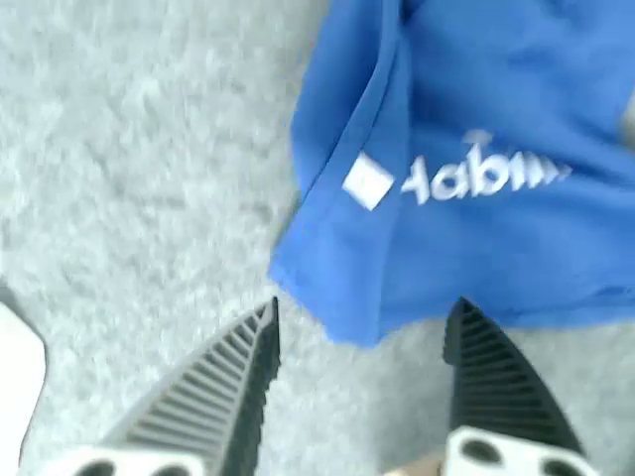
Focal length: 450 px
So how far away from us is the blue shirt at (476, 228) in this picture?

233 mm

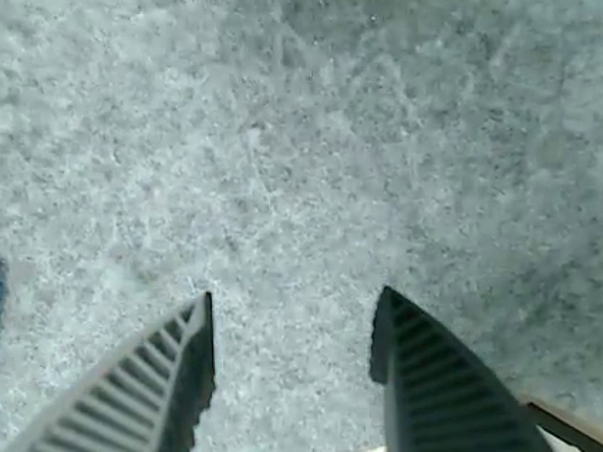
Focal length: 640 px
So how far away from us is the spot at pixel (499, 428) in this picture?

93 mm

